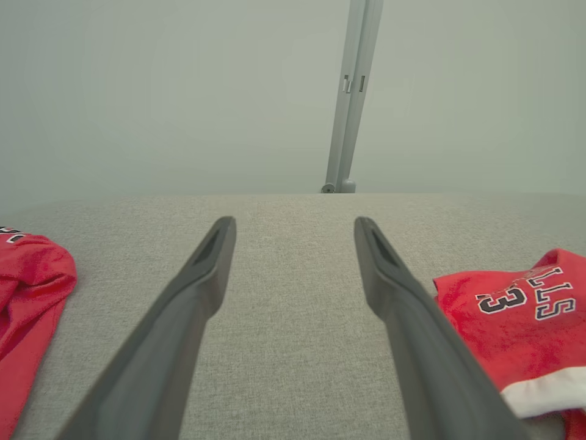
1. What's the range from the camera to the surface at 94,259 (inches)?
11.7
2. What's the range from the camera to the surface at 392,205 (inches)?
17.4
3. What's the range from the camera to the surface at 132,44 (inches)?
21.5
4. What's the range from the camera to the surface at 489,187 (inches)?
34.7
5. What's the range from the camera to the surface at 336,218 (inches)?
15.6
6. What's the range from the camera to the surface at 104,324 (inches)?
9.3
